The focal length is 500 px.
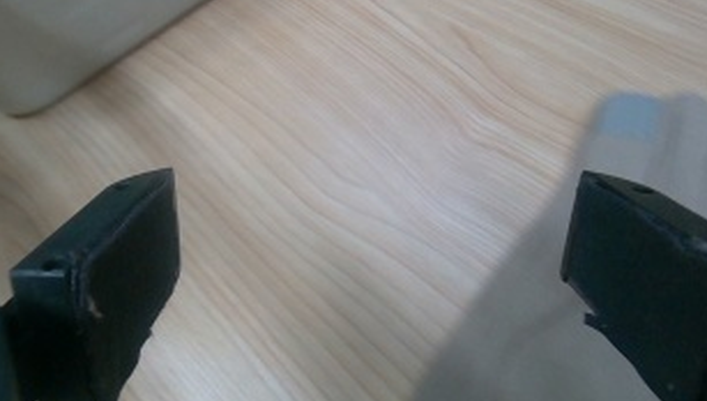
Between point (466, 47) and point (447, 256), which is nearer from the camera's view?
point (447, 256)

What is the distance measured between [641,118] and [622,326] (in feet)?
0.45

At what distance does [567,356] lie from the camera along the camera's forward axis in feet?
0.53

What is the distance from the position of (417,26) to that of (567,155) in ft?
0.33

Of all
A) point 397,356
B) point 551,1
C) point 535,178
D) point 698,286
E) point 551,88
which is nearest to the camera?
point 698,286

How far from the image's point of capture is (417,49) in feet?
0.81

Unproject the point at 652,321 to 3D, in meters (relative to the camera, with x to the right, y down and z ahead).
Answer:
(0.045, 0.018, 0.079)

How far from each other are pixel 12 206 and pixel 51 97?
6.2 centimetres

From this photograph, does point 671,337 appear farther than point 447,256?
No

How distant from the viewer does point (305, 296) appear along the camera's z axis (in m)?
0.19

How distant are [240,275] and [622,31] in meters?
0.20

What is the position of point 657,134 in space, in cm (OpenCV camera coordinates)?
(11.2, -2.5, 19.1)

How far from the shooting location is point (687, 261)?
0.07m

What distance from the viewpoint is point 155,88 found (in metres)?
0.26

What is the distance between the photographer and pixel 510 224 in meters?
0.20

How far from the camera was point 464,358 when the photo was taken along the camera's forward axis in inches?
6.76

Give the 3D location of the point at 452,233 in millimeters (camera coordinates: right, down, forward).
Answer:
(38, 13, 198)

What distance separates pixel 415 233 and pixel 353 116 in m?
0.07

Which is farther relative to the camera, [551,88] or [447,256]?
[551,88]

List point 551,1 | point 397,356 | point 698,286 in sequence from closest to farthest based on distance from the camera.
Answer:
point 698,286, point 397,356, point 551,1

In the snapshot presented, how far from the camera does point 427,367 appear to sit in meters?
0.17

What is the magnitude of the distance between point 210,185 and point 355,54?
9.7 cm

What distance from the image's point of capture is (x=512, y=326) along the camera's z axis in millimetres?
172
